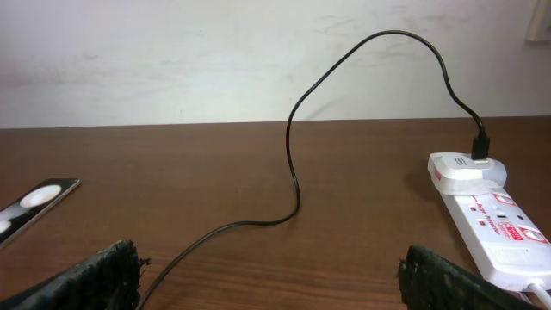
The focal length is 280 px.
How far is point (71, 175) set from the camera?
1.684 ft

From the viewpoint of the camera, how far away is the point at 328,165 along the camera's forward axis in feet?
1.510

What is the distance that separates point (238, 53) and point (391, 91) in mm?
325

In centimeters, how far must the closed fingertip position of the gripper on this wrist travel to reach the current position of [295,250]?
23.2

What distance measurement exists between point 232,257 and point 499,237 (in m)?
0.271

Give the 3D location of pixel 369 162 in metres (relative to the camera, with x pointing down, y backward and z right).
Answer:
(0.013, -0.457, 0.158)

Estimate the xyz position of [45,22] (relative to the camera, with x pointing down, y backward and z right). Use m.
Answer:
(-0.292, -0.615, -0.506)

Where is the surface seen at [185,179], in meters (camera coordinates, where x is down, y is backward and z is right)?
(0.042, -0.464, -0.145)

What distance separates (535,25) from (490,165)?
333 millimetres

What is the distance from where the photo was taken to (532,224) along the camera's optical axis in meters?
0.281

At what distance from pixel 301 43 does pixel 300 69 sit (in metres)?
0.051

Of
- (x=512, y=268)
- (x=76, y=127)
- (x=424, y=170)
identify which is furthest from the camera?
(x=76, y=127)

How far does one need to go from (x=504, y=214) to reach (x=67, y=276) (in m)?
0.371

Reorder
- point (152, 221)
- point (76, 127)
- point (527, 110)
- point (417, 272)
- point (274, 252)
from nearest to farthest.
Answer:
point (417, 272)
point (274, 252)
point (152, 221)
point (527, 110)
point (76, 127)

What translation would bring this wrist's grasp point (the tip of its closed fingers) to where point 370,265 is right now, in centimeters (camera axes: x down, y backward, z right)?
(8.0, -19.1, 10.1)

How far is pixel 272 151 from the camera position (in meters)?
0.522

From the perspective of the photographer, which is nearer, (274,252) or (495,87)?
(274,252)

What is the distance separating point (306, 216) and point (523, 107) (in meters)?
0.513

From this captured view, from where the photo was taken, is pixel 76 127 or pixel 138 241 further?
pixel 76 127

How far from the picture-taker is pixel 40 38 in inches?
24.94

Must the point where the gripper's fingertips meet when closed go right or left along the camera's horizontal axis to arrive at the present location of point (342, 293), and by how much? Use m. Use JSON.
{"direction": "right", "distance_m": 0.066}

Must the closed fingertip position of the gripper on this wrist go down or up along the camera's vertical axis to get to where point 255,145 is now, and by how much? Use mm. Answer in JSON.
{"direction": "up", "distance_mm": 53}

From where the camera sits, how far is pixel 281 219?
0.360 m

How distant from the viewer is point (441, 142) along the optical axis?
0.490 meters

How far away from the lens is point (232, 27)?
21.92 inches

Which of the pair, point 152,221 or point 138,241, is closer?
point 138,241

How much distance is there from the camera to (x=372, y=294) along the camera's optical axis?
0.853ft
